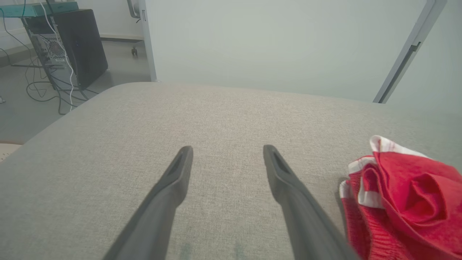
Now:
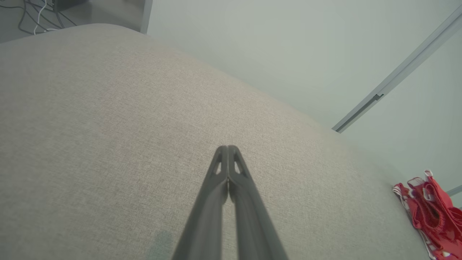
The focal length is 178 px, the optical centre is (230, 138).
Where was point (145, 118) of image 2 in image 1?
[161, 165]
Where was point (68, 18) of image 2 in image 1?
[92, 91]
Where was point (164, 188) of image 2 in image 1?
[194, 237]
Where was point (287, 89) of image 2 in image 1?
[305, 78]
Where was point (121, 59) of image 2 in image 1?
[132, 113]
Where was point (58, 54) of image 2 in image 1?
[77, 129]
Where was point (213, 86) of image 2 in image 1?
[223, 106]
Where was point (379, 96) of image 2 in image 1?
[415, 45]
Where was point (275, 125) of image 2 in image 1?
[302, 123]
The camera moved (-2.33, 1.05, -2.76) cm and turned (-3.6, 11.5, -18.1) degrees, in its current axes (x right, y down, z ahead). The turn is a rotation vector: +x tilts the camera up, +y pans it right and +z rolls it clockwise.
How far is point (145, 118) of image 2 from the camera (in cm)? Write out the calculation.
Match in image 1: (161, 165)
Lens distortion: small
Corrected for the turn = (161, 165) rotated by (3.6, -11.5, 18.1) degrees = (113, 125)
Disparity in x = 113 - 145 = -32 px
Pixels from centre = 113 - 230 = -117 px
Depth = (focal length · move right - pixels from centre · move ahead) / disparity = (178 · (-2.33) - (-117) · (-2.76)) / (-32) = (-414.74 - 322.92) / (-32) = -737.66 / (-32) = 23.1 cm
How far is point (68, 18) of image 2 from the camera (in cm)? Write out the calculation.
Match in image 1: (92, 91)
Lens distortion: too large to triangulate
Depth ≈ 111.0 cm
